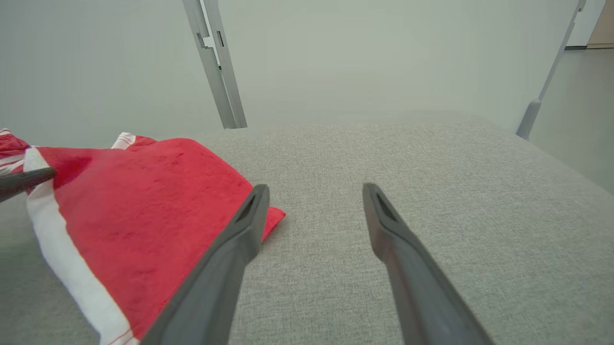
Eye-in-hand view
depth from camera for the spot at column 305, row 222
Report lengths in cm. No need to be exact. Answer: About 22cm.
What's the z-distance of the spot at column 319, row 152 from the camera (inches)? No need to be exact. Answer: About 13in.
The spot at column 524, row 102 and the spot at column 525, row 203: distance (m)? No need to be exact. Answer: About 0.77m.
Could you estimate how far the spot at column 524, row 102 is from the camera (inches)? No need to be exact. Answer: About 29in.
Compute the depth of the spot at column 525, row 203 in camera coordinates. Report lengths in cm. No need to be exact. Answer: About 23cm.
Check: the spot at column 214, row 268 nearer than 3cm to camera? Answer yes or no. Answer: No.
